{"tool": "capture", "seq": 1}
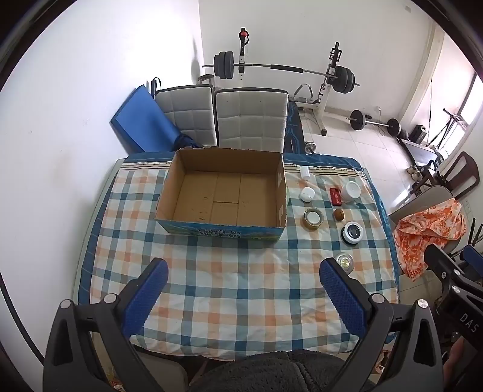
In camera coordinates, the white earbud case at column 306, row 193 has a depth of 56 centimeters.
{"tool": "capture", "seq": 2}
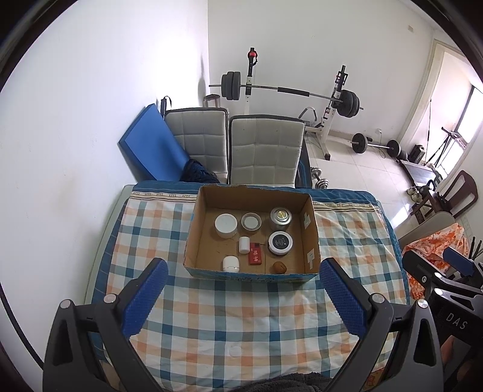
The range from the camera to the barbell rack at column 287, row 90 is 160 centimeters.
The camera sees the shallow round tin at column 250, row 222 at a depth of 57 centimeters.
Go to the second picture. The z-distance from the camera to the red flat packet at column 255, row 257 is 52 centimeters.
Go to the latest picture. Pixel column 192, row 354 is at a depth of 35 centimeters.
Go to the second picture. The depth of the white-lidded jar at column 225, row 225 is 54 centimeters.
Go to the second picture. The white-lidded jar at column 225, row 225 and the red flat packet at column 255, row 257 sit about 13 centimeters from each other.
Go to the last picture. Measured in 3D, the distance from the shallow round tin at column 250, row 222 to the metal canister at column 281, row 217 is 10 centimeters.
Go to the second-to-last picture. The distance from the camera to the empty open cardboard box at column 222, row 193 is 56 centimeters.
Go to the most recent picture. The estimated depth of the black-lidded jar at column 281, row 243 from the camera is 53 centimeters.
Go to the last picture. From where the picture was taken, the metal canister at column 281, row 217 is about 55 centimeters away.
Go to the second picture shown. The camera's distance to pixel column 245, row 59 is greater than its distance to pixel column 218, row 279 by 111 centimeters.
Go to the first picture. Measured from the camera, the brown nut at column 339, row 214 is 52 centimeters away.
